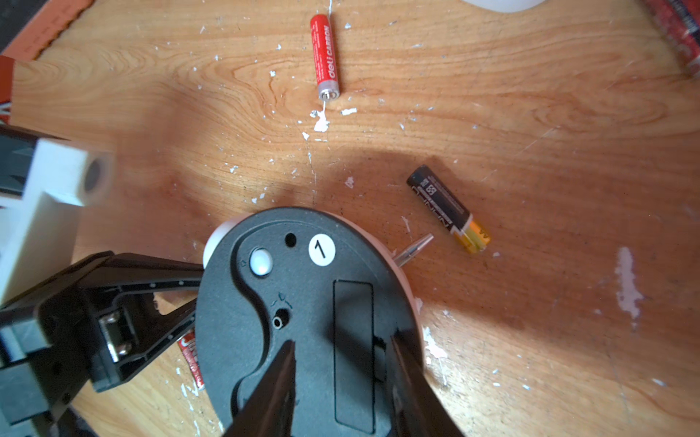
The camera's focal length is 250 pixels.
please estimate depth for the dark red battery at (322, 35)
[a] 8.4 centimeters
[b] 15.5 centimeters
=> [b]
Please report the up or down distance, in the wrist camera image, between the gripper's pointing line and the dark red battery at (322, 35).
[a] 11.2 centimeters down
[b] 11.2 centimeters up
=> [b]
Relative to my gripper, is the dark red battery at (322, 35) on the left or the right?
[a] left
[b] right
=> [a]
